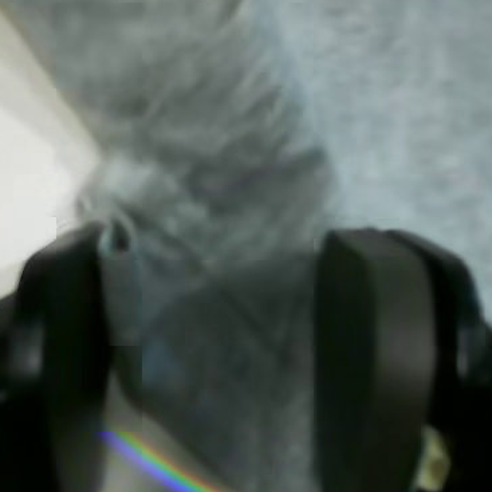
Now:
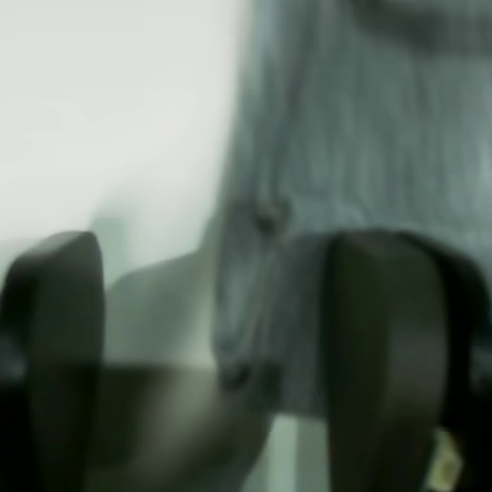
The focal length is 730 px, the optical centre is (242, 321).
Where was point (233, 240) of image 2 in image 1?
moved
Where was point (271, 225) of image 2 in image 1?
moved
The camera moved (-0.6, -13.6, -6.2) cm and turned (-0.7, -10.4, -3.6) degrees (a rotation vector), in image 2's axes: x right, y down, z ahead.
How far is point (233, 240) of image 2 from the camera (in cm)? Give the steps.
In image 1: it moved, so can't triangulate
Estimated depth ~ 11.5 cm
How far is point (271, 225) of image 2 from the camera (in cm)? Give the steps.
In image 1: it moved, so can't triangulate
Estimated depth ~ 11.4 cm
